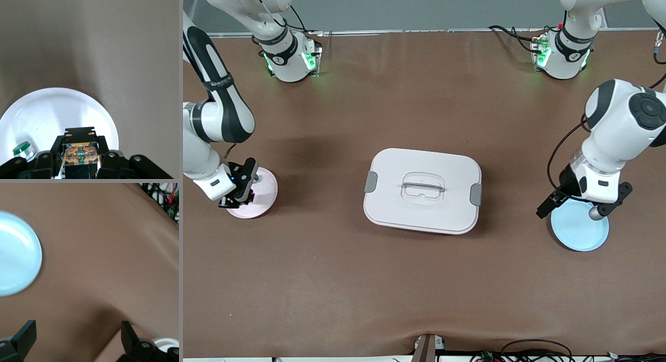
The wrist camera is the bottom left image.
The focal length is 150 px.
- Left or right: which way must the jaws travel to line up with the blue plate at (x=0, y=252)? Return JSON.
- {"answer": "left"}
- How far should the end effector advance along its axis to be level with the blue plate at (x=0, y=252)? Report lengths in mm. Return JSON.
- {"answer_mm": 176}
